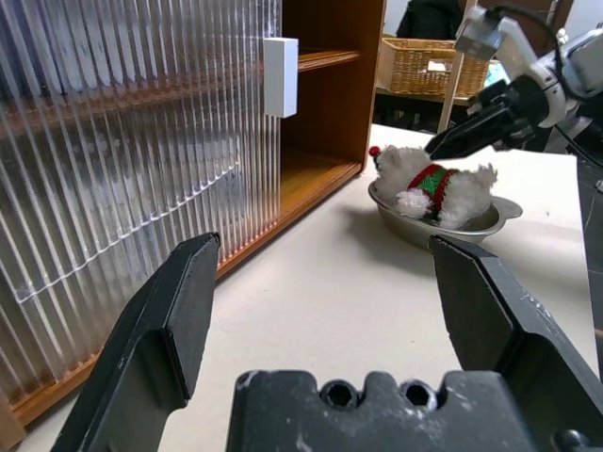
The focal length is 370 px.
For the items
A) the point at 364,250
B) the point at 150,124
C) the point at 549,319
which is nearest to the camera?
the point at 549,319

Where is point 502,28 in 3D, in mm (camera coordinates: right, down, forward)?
(190, -189, 346)

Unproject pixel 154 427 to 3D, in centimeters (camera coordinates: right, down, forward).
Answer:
(-2.8, 3.9, 7.0)

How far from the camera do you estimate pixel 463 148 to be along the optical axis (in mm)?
374

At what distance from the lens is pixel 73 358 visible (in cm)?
22.1

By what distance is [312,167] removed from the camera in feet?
1.700

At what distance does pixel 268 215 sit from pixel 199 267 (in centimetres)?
26.5

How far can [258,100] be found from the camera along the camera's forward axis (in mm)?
296

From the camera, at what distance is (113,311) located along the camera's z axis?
9.23 inches

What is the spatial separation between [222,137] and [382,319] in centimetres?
18.5

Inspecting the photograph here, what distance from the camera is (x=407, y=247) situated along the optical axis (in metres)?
0.383

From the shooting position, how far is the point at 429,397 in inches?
2.32

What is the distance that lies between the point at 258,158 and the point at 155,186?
0.339 feet

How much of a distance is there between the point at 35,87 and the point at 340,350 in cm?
23.3

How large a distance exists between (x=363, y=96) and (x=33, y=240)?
424 mm

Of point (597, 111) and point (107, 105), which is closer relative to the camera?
point (107, 105)

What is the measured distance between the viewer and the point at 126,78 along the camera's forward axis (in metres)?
0.200

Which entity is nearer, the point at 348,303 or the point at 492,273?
the point at 492,273

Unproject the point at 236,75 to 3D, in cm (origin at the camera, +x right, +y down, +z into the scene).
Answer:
(-4.8, -11.1, 26.9)

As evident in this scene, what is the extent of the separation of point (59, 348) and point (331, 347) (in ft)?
0.558

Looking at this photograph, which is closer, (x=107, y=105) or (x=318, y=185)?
(x=107, y=105)

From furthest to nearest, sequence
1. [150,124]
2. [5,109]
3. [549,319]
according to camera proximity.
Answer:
[150,124] > [5,109] > [549,319]

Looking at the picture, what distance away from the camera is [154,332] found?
0.067 meters
